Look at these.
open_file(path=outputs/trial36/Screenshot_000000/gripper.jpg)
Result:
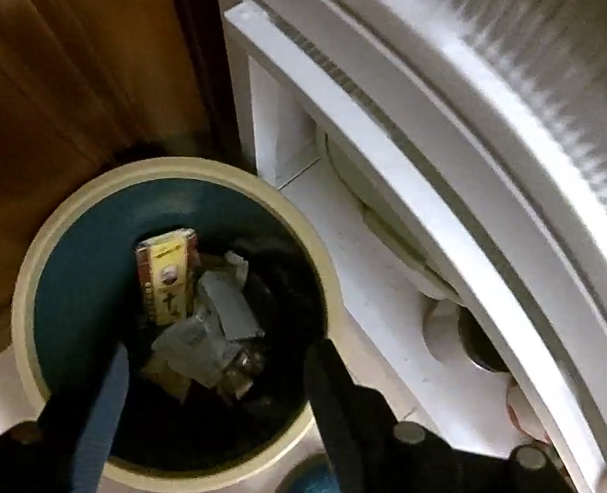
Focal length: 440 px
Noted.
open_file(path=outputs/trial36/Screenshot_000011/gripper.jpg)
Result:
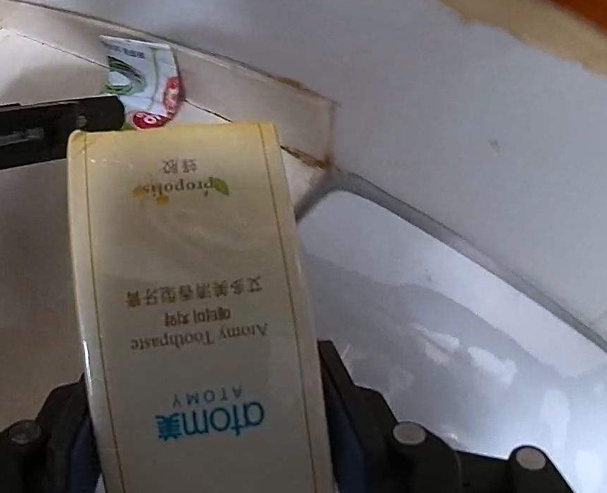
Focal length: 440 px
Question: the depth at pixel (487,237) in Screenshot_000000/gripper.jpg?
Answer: about 13.5 centimeters

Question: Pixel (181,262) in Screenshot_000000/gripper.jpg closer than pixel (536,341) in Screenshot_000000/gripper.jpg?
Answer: no

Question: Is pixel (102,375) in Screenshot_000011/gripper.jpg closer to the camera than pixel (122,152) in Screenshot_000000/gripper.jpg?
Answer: yes

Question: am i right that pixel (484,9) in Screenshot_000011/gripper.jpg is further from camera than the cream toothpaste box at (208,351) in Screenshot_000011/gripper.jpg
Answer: yes

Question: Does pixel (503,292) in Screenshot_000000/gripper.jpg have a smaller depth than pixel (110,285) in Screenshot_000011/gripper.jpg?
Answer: no

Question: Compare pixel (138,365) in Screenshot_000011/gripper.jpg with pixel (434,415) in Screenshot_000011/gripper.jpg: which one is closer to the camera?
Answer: pixel (138,365) in Screenshot_000011/gripper.jpg

